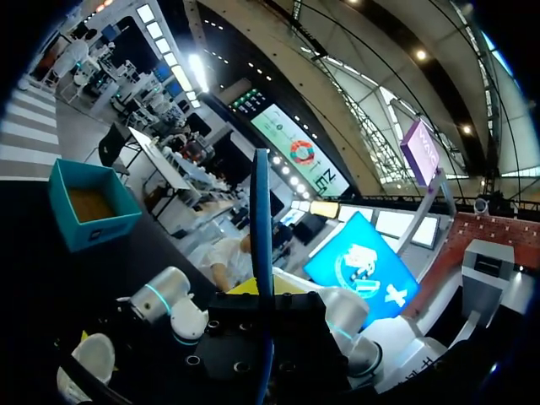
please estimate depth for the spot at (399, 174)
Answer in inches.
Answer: 173.8
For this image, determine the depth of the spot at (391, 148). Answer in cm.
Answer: 437.7
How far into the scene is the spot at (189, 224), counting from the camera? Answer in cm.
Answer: 233.1
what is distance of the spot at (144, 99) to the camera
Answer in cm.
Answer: 367.5
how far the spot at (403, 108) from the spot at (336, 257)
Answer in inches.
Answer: 192.2
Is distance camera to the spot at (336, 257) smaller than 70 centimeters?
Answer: No
